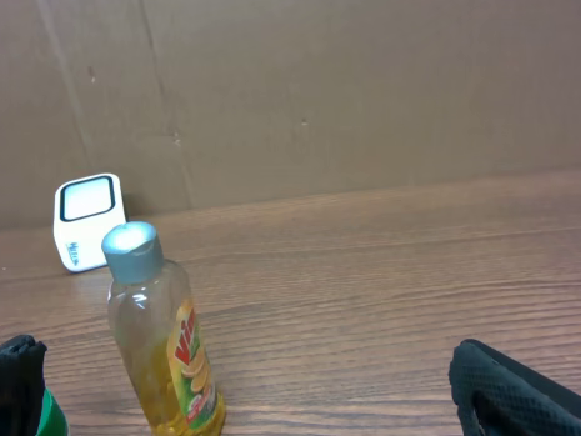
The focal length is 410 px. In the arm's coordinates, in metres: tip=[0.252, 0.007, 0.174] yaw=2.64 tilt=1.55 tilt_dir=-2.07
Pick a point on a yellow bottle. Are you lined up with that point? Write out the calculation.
Yellow bottle: at (151, 306)
Where the gripper would land, going straight down: below the picture
Offset right in the picture ≈ -0.071 m
Offset up in the picture ≈ 0.111 m
Picture right, in the arm's axes = (cos(yaw), sin(yaw)) = (cos(2.64), sin(2.64)) = (-0.877, 0.481)
Picture up, in the arm's axes = (-sin(yaw), cos(yaw)) = (-0.481, -0.877)
Move = offset right * picture right + offset up * picture up = -0.071 * (-0.877, 0.481) + 0.111 * (-0.481, -0.877) = (0.009, -0.131) m
Goal = tip + move = (0.252, 0.007) + (0.009, -0.131) = (0.261, -0.124) m
Distance to move = sqrt(0.009^2 + (-0.131)^2) = 0.131 m
Lined up (within 0.02 m)? 0.131 >= 0.02, so no
